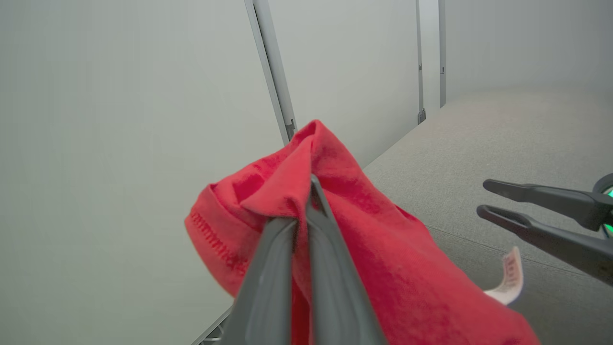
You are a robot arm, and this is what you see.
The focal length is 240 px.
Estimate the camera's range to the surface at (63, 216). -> 40.0 cm.
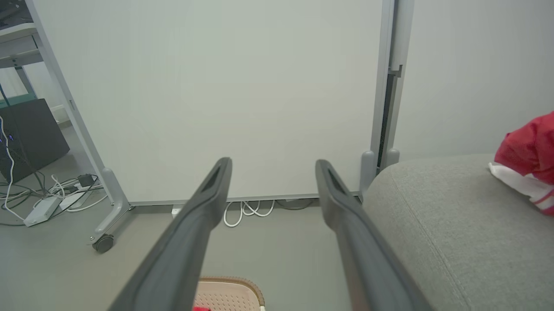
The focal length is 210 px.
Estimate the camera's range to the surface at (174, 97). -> 64.8 cm.
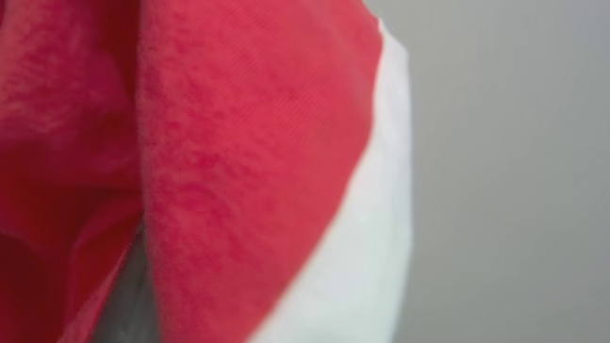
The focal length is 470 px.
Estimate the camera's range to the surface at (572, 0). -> 47.4 cm.
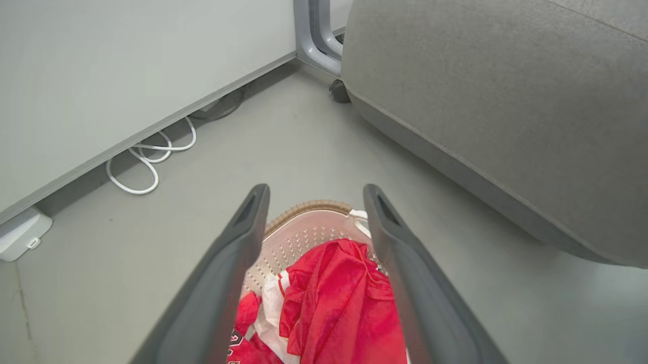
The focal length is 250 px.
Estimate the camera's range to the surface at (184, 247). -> 42.6 cm.
